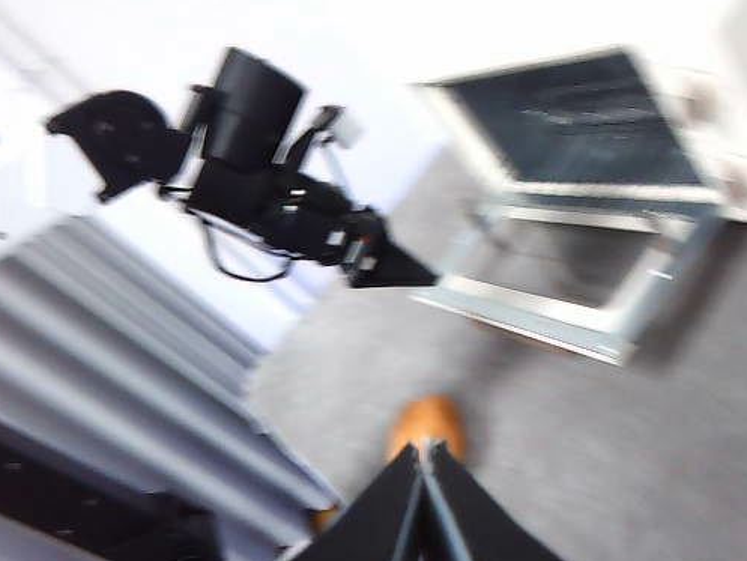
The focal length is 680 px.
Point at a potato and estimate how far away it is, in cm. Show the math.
Location: (429, 424)
Edge pixels: (390, 427), (465, 427)
Size in pixels = 465 - 390 = 75 px
Physical size: about 6.8 cm
Depth = focal length * physical size / size in pixels = 680 * 6.8 / 75 = 61.7 cm
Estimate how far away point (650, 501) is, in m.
0.468
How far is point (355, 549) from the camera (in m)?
0.088
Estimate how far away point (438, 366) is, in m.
0.715
